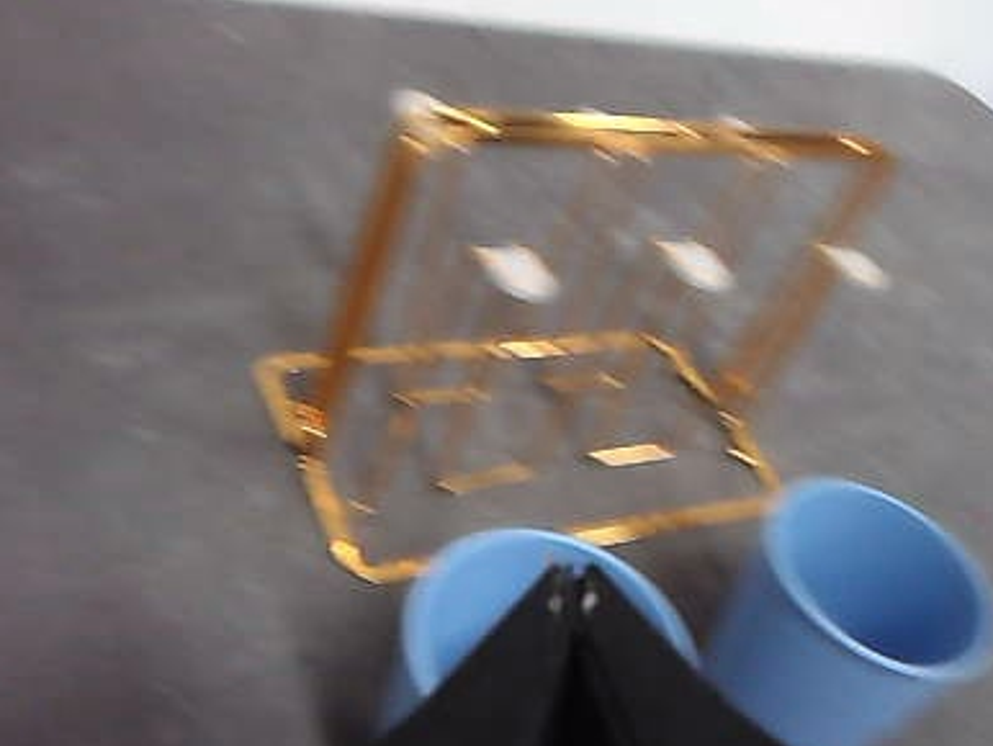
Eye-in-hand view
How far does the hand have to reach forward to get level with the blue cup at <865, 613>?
about 265 millimetres
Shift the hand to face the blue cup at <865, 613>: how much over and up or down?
right: 110 millimetres / down: 168 millimetres
